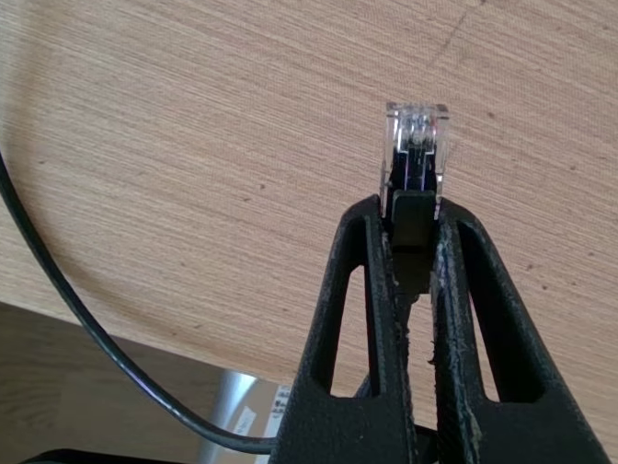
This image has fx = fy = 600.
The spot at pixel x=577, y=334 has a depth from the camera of 28.4 centimetres.
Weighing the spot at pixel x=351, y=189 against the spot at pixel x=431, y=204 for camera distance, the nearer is the spot at pixel x=431, y=204.
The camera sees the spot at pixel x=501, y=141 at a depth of 25.6 centimetres.
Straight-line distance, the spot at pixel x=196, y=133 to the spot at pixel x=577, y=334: 20.3 centimetres.
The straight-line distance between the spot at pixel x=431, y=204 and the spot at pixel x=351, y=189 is 14.0 centimetres.
